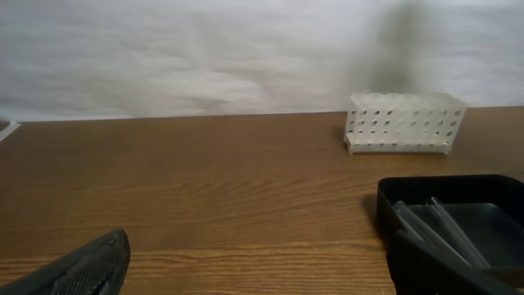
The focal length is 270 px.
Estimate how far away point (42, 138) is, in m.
0.559
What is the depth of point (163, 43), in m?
0.550
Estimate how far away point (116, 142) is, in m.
0.539
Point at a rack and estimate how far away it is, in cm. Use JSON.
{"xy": [403, 123], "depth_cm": 45.8}
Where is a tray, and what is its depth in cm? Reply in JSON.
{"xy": [446, 183], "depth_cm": 34.8}
